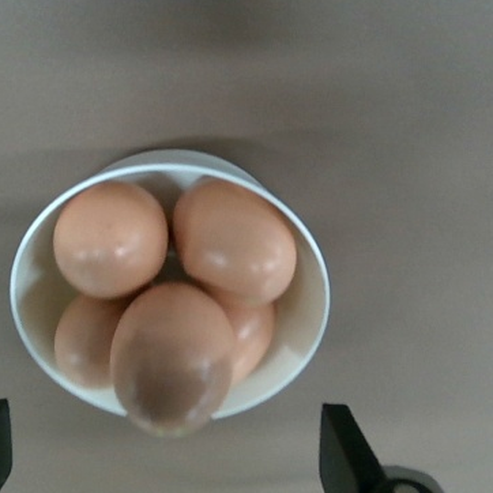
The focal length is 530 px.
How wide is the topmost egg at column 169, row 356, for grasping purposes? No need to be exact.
43 millimetres
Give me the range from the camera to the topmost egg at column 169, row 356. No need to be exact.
180 millimetres
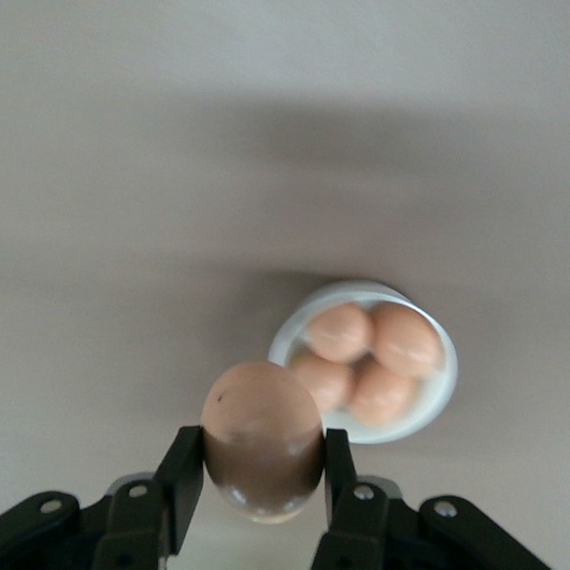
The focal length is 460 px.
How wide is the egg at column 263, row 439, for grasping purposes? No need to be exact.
39 millimetres
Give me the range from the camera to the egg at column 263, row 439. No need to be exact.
146 millimetres
